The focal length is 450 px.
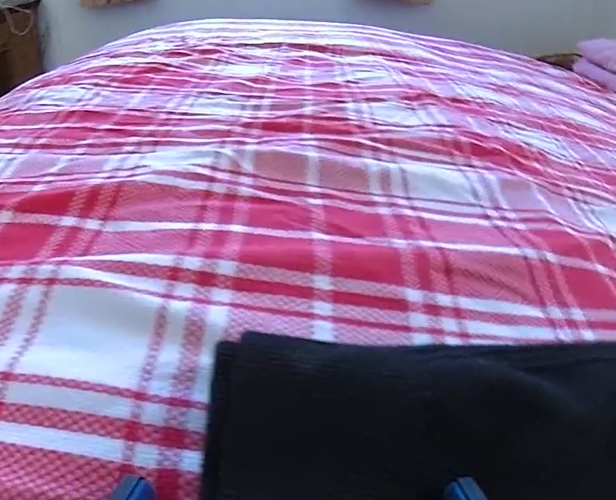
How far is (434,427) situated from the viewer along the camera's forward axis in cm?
11.0

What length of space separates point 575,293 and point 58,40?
8.397 feet

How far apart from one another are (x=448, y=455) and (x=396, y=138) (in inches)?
11.18

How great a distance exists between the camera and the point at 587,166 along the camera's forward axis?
395mm

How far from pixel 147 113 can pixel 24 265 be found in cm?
23.9

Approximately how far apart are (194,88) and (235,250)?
1.040 ft

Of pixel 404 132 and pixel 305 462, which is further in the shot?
pixel 404 132

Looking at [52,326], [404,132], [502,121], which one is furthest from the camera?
[502,121]

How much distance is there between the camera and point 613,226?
287 millimetres

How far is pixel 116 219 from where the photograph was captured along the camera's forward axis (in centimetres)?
20.8

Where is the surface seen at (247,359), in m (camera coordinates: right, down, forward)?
(-0.017, 0.030, 0.122)

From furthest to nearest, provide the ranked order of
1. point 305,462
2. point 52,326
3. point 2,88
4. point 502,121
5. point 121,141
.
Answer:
point 2,88 > point 502,121 > point 121,141 > point 52,326 > point 305,462

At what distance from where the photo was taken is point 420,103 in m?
0.46

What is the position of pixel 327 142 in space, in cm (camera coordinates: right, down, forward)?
(1.4, -7.7, 31.6)

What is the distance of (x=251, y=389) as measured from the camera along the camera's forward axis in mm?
115

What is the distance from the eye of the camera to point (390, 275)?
19.2 cm

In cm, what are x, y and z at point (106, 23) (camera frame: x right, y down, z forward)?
(-98.7, -123.5, 195.4)

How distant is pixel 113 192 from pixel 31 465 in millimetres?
160

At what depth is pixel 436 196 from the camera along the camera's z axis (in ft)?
0.88

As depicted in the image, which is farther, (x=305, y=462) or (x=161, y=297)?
(x=161, y=297)

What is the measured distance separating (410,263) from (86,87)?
0.40 meters

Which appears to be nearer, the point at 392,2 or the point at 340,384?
the point at 340,384

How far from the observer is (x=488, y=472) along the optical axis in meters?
0.10
